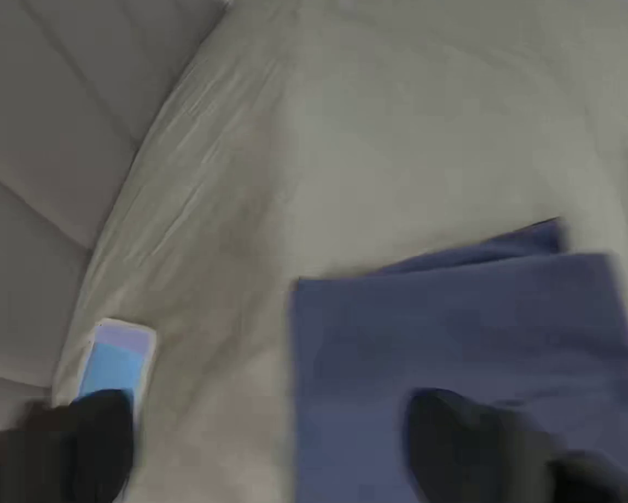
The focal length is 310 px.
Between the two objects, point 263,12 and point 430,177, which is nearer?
point 430,177

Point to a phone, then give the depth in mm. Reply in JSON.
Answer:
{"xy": [118, 361], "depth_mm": 215}

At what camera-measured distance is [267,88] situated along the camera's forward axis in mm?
364

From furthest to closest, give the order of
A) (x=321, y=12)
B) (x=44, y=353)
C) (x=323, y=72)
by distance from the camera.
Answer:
(x=321, y=12) > (x=323, y=72) > (x=44, y=353)

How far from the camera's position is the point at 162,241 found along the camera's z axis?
0.28 meters

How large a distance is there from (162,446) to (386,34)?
54.2 centimetres

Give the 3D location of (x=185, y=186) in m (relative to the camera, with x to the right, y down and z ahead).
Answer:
(-0.135, -0.070, 0.308)

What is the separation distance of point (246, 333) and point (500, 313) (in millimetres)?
176

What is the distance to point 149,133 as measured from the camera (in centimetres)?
38.6

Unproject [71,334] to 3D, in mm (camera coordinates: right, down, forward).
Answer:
(-245, 86, 244)

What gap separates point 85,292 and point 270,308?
0.21 metres

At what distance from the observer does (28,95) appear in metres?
0.19

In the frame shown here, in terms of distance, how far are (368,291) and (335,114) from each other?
0.20m

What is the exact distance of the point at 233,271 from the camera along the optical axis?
243 millimetres

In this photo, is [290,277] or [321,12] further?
[321,12]

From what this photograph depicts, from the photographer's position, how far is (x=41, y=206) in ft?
0.73

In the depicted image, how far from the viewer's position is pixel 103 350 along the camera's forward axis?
0.22 metres

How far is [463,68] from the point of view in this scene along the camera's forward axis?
0.31 meters
